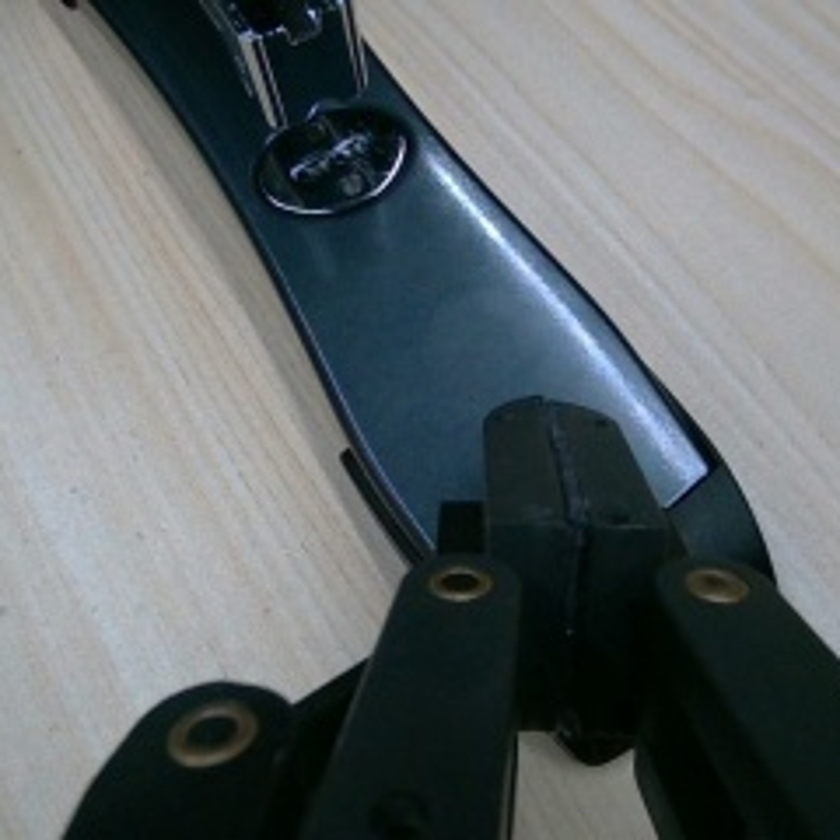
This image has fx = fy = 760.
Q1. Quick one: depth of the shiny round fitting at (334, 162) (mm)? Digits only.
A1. 136

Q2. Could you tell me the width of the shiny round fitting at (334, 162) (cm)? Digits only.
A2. 2.8

